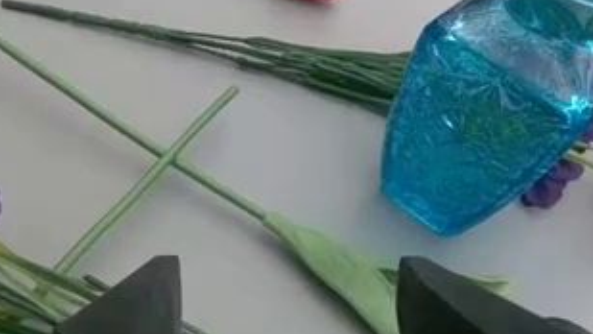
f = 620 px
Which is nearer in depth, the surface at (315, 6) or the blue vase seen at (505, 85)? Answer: the blue vase seen at (505, 85)
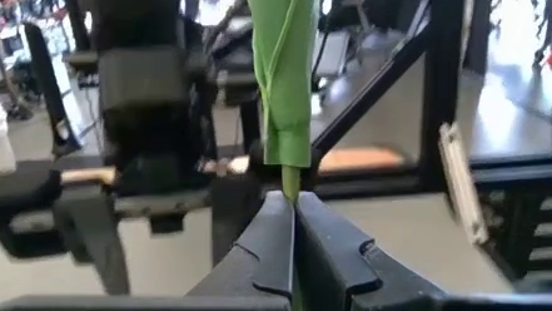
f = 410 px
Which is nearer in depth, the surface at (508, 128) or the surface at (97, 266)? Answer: the surface at (97, 266)
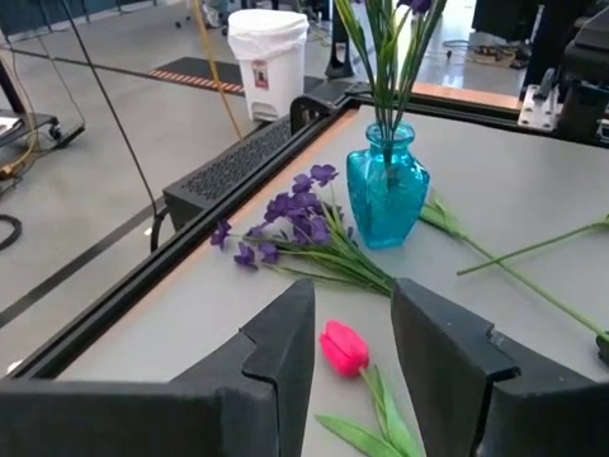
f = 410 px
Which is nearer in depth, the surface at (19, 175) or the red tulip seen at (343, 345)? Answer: the red tulip seen at (343, 345)
